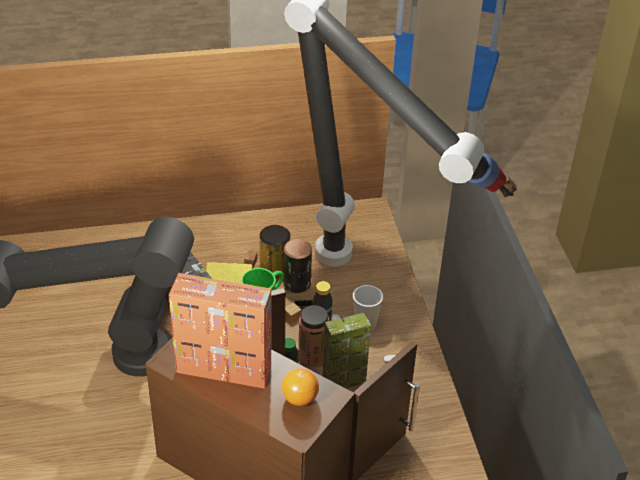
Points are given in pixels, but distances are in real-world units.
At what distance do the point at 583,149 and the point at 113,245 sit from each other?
7.018ft

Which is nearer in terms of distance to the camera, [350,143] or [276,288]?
[276,288]

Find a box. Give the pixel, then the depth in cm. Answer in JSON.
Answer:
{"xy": [221, 330], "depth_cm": 194.1}

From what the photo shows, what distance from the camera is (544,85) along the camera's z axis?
4941 mm

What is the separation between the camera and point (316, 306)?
2.389 meters

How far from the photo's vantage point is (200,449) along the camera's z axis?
2123 mm

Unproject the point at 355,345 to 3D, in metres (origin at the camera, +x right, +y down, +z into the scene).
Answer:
(0.075, 0.223, 2.310)

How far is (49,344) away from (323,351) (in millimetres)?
620

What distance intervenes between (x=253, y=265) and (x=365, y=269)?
27.4 cm

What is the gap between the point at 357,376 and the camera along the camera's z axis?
2383 mm

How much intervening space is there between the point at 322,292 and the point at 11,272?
66.7cm

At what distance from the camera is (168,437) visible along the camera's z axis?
7.122 feet

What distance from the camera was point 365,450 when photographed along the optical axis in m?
2.173

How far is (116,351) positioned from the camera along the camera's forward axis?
7.911ft

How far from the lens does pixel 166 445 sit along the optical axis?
7.202 feet

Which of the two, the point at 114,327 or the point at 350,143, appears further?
the point at 350,143

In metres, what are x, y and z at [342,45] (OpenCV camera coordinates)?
(0.046, -0.396, 2.229)

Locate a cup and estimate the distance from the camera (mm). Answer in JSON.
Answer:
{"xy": [368, 302], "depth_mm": 2528}
